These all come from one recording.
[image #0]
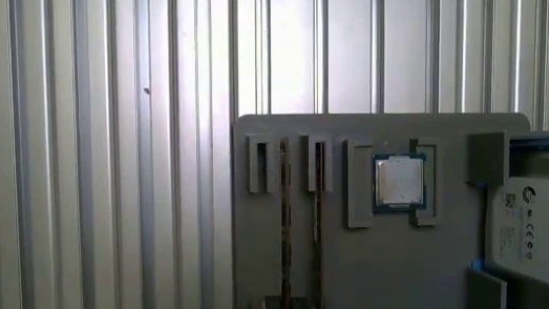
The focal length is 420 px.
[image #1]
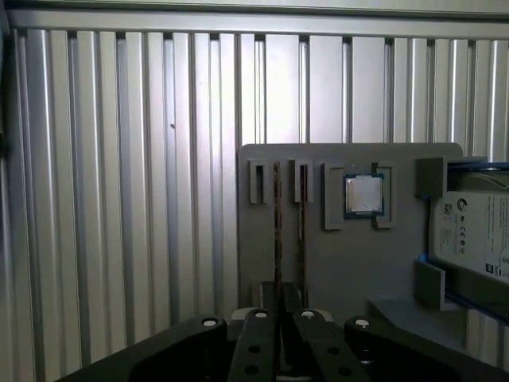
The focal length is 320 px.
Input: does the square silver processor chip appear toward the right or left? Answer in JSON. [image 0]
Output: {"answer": "right"}
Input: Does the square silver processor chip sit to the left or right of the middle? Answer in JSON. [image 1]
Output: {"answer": "right"}
